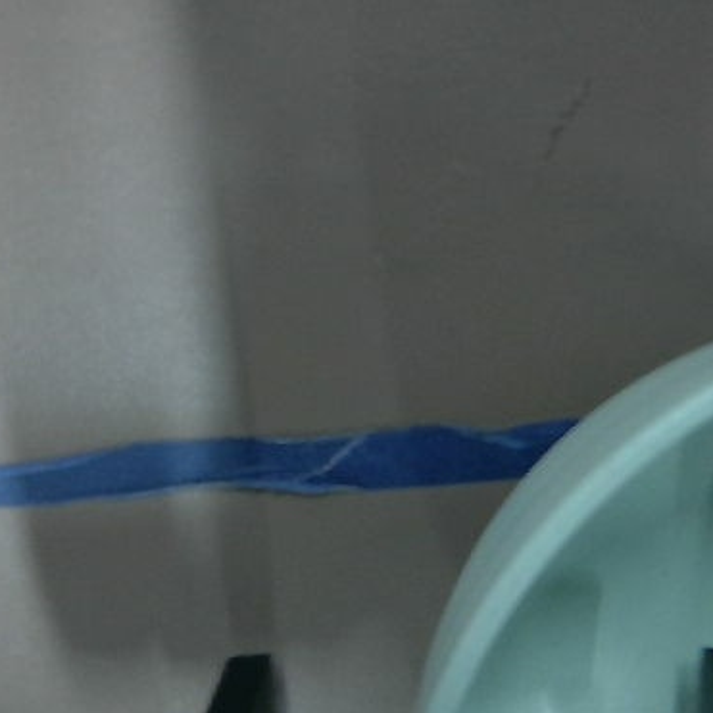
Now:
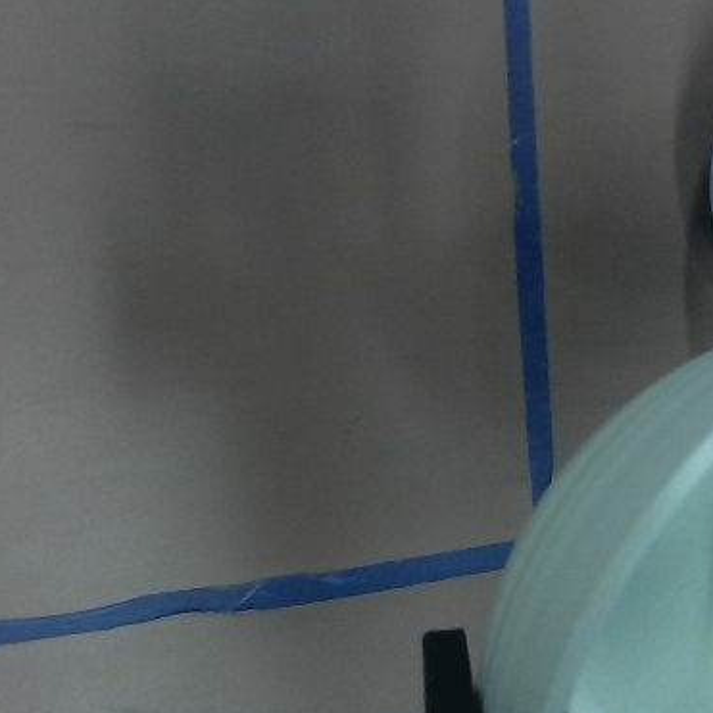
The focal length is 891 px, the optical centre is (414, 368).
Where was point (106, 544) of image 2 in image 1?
[52, 336]
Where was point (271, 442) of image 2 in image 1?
[394, 146]
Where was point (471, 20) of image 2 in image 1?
out of view
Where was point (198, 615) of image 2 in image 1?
[237, 491]
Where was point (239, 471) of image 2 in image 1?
[324, 203]
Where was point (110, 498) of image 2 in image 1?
[57, 240]
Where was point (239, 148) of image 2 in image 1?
out of view
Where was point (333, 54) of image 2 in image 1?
out of view
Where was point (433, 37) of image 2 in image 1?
out of view
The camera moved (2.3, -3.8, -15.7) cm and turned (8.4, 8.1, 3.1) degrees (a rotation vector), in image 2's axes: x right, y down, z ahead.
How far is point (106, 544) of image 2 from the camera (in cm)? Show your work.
Match in image 1: (52, 336)
Lens distortion: small
With the camera's turn undone = (52, 336) rotated by (-8.4, -8.1, -3.1) degrees = (-106, 495)
Parallax in x = -106 − 106 = -212 px
Pixels from centre = -106 − 414 = -520 px
Depth = (focal length × move right − pixels from centre × move ahead) ÷ parallax = (891 × 2.3 − (-520) × (-15.7)) ÷ (-212) = (2049.3 − 8164) ÷ (-212) = -6114.7 ÷ (-212) = 28.8 cm
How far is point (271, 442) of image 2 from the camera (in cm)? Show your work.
Match in image 1: (394, 146)
Lens distortion: small
With the camera's turn undone = (394, 146) rotated by (-8.4, -8.1, -3.1) degrees = (260, 284)
Parallax in y = 284 − 442 = -158 px
Pixels from centre = 284 − 368 = -84 px
Depth = (focal length × move down − pixels from centre × move ahead) ÷ parallax = (891 × (-3.8) − (-84) × (-15.7)) ÷ (-158) = (-3385.8 − 1318.8) ÷ (-158) = -4704.6 ÷ (-158) = 29.8 cm
